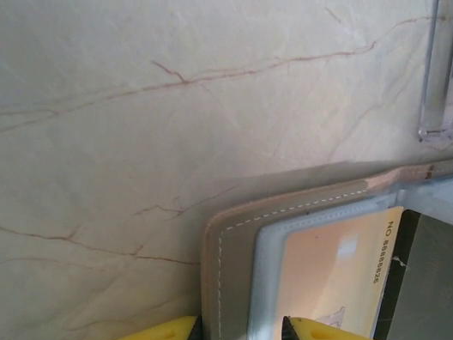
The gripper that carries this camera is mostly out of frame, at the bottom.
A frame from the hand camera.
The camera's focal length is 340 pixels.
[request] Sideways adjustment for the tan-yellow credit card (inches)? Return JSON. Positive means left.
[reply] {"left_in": -1.1}
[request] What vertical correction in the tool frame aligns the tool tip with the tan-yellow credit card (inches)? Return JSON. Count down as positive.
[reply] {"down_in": -0.4}
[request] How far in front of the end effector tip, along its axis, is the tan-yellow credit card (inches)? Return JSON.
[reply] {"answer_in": 0.7}
